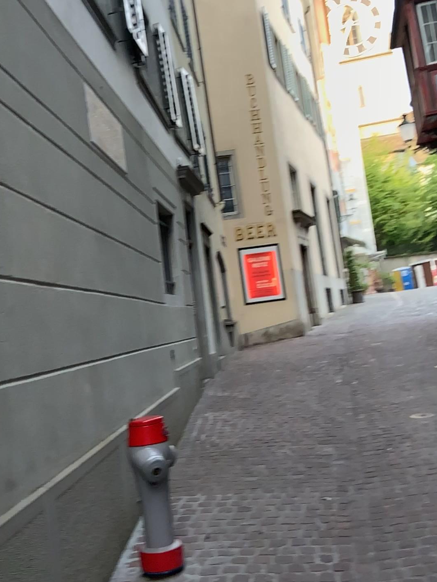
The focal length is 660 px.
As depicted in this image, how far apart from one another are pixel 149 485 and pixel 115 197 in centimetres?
233

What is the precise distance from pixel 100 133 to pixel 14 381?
103 inches

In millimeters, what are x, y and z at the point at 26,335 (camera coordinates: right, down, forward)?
(-820, 189, 2788)

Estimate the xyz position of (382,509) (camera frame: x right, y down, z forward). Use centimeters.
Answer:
(95, 127, 388)

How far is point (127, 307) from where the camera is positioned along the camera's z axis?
4.86 m

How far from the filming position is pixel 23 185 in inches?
120

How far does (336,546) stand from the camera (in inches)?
136

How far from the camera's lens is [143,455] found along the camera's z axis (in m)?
3.31

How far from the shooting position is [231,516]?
402cm

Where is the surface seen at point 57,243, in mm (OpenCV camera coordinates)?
(-844, -249, 3404)

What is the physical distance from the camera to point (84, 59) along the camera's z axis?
4.57 meters

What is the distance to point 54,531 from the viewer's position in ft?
8.84

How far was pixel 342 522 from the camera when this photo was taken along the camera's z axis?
376 cm

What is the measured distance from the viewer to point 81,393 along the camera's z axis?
346 cm
